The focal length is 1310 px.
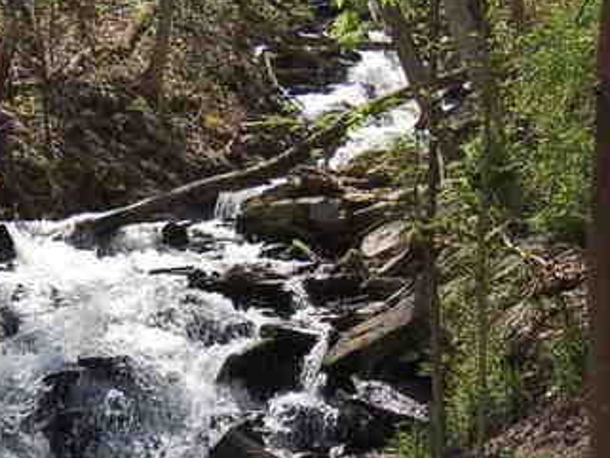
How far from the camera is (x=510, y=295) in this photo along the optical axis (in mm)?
10248

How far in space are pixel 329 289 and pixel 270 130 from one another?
6771 mm

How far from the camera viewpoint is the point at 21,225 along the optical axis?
49.0 ft

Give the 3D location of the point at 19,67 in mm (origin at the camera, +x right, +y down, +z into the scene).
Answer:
(-3847, -2181, 17487)

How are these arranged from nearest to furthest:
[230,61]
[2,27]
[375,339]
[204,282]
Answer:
1. [375,339]
2. [204,282]
3. [2,27]
4. [230,61]

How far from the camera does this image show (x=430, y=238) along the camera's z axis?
9004 millimetres

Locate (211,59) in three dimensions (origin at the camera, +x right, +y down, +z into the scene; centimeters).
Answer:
(-151, -272, 2112)

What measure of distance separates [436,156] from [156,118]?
9389 millimetres

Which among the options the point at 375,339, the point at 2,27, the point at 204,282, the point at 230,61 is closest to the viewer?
the point at 375,339

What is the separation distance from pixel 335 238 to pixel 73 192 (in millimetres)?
3427

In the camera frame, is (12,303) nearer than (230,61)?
Yes

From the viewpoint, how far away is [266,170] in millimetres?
16522

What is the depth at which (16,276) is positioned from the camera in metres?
13.7

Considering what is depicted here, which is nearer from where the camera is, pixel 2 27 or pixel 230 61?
pixel 2 27

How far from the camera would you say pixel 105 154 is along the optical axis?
16.8 m

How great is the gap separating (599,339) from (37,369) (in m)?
6.15

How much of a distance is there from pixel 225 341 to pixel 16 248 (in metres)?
3.11

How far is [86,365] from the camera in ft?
38.2

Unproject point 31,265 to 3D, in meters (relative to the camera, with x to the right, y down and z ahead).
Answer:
(-2.98, 0.39, 14.05)

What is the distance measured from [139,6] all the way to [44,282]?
362 inches

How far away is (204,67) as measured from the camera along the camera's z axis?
20.7m

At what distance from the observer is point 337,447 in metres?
10.9
